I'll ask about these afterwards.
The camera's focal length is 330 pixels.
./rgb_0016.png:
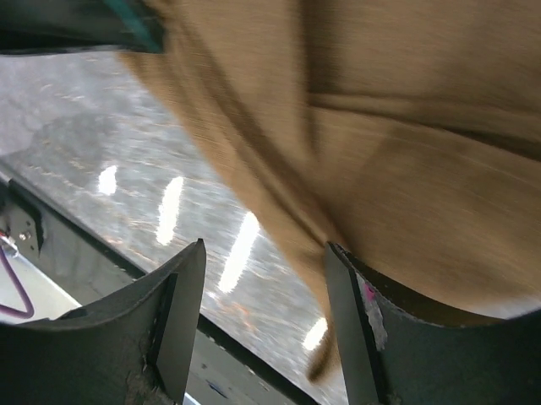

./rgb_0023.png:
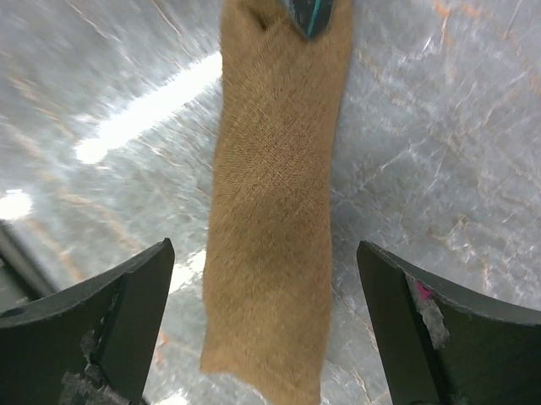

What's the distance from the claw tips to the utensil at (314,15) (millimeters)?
115 millimeters

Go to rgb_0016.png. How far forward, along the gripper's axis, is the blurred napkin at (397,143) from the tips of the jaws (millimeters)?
31 millimeters

